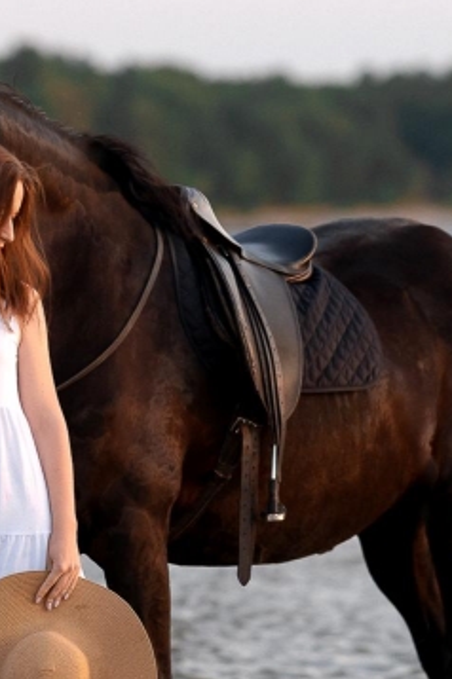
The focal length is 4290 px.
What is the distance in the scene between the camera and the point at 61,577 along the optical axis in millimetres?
8834

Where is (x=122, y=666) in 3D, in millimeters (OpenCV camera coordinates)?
(-220, 697, 9124)

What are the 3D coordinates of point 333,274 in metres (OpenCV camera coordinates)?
(0.29, -0.18, 11.69)

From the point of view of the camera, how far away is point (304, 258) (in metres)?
11.1

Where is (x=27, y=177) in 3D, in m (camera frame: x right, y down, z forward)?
(-0.43, -0.35, 9.20)

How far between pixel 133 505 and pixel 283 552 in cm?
118

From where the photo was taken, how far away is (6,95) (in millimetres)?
9841

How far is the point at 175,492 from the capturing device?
1006 centimetres

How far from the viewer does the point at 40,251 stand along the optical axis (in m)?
9.66

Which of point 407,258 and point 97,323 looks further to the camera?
point 407,258

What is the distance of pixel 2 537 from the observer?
347 inches

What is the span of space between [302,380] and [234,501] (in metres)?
0.36

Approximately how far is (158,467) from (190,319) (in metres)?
0.43

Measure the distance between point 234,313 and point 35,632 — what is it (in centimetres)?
147

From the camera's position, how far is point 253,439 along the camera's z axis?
10354mm

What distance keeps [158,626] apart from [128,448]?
0.43m

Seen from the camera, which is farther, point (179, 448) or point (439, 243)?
point (439, 243)

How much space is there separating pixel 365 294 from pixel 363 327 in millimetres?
486

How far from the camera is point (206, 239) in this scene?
33.7 feet

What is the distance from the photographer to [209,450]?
10343 millimetres
